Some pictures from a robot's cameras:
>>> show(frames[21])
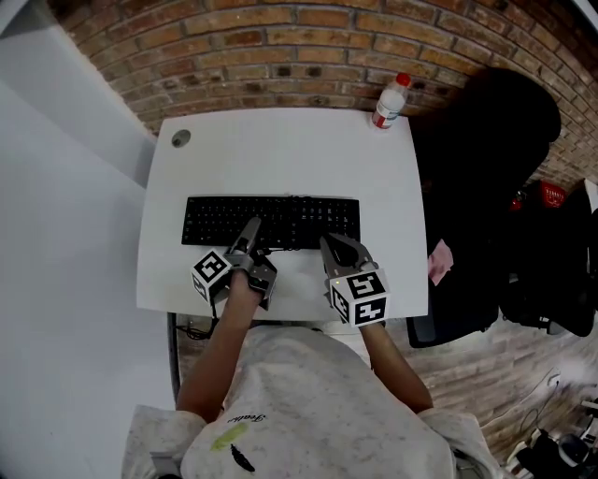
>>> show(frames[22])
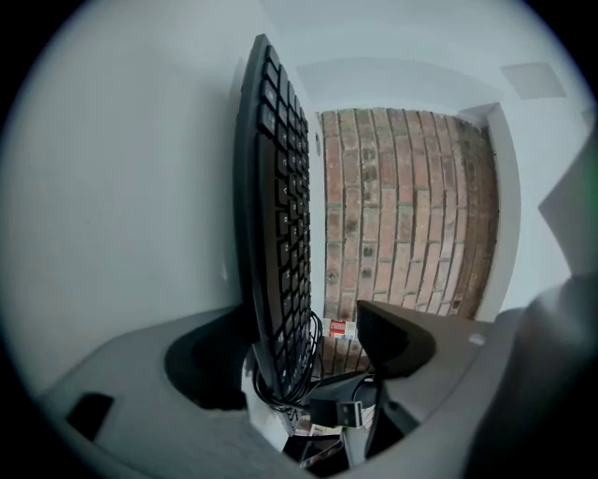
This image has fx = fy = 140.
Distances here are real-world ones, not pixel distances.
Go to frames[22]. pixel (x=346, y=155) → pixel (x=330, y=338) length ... 79 centimeters
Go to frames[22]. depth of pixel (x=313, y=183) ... 34 centimeters
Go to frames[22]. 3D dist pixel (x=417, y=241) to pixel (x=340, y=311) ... 42 centimeters
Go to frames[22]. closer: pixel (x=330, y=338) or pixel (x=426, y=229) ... pixel (x=426, y=229)
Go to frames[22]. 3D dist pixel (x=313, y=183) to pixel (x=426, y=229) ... 44 centimeters
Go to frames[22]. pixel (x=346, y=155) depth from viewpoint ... 46 centimeters
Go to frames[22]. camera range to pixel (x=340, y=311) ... 55 centimeters
